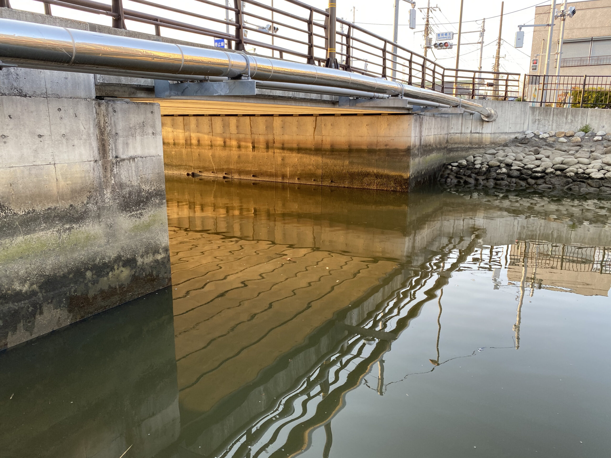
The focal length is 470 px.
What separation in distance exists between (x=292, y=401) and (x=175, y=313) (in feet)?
8.05

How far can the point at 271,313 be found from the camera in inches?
234

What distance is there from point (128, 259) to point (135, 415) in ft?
8.15

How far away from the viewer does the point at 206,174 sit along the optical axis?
18.6 meters

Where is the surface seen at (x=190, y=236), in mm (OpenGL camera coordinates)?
(-2430, -168, -9828)

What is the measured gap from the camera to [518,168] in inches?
672

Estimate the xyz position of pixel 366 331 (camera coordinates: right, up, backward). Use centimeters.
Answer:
(73, -122, -555)

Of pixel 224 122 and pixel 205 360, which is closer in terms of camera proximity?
pixel 205 360

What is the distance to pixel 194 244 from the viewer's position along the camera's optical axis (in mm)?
9273

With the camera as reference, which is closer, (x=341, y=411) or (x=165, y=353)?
(x=341, y=411)

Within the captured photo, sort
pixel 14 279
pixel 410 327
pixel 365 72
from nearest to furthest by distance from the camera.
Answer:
pixel 14 279 < pixel 410 327 < pixel 365 72

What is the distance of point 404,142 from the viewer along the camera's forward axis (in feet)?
48.1

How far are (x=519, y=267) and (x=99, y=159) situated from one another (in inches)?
265

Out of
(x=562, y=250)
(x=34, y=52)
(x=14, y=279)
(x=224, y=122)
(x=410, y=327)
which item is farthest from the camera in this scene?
(x=224, y=122)

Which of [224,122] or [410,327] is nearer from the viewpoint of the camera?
[410,327]

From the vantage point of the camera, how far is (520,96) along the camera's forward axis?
91.1ft

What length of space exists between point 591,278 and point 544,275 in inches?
27.7

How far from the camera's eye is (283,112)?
1377 cm

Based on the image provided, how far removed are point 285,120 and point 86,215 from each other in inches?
458

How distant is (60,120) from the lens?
5.07 metres

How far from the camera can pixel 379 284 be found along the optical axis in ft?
23.3

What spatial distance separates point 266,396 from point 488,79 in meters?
18.3

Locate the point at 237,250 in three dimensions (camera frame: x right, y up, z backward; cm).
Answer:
(-129, -41, -883)
